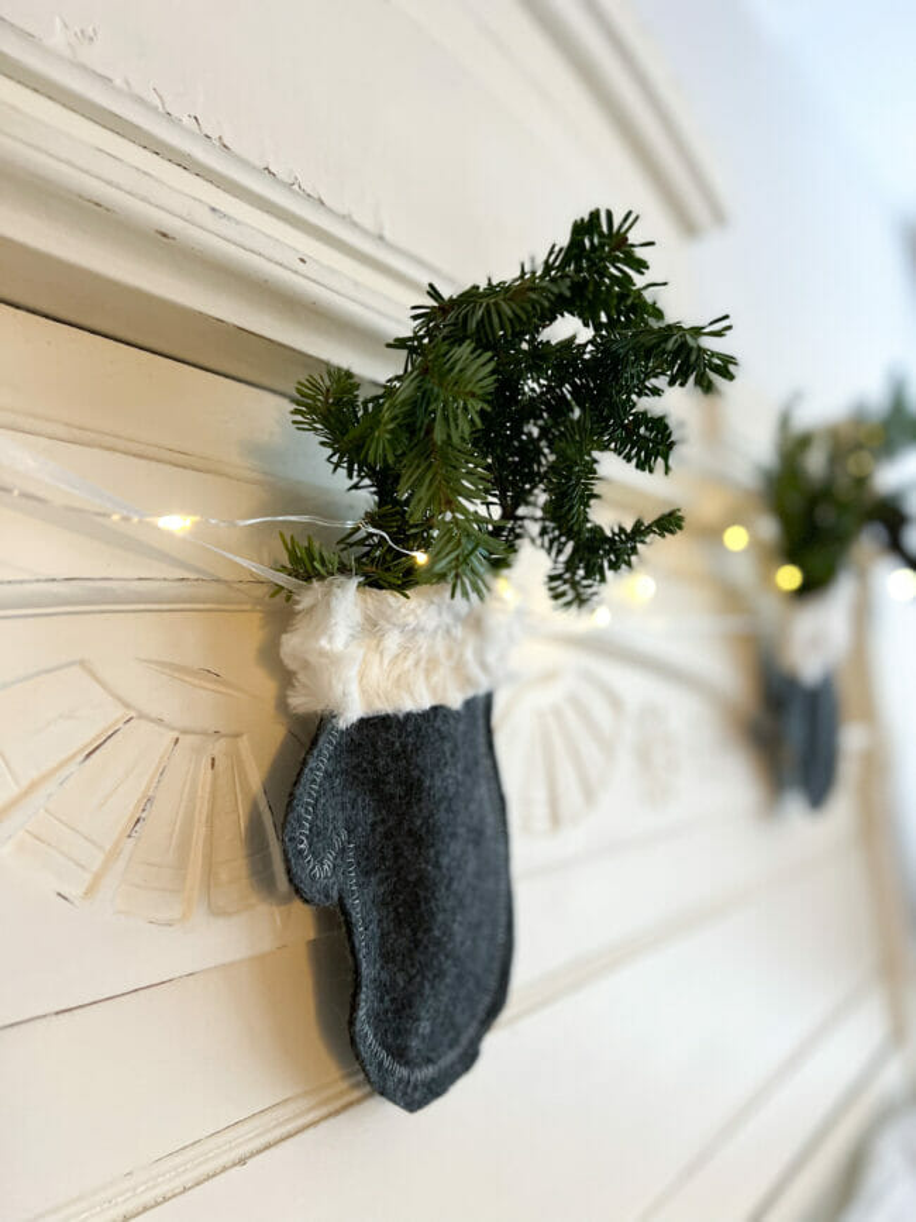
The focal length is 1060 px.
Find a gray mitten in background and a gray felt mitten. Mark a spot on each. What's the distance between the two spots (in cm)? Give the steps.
Gray mitten in background: pixel (801, 733), depth ≈ 82.6 cm
Gray felt mitten: pixel (406, 823), depth ≈ 42.6 cm
Offset across the image ≈ 28.7 cm
Depth offset = 82.6 − 42.6 = 40.0 cm
Straight-line distance = √(offset across the image² + depth offset²) = √(28.7² + 40.0²) = 49.2 cm
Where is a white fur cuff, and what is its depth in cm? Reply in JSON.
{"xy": [391, 650], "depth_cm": 41.0}
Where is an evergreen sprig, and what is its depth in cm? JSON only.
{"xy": [512, 422], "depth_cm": 43.2}
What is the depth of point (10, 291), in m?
0.380
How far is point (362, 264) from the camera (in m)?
0.457
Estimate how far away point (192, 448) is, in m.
0.427
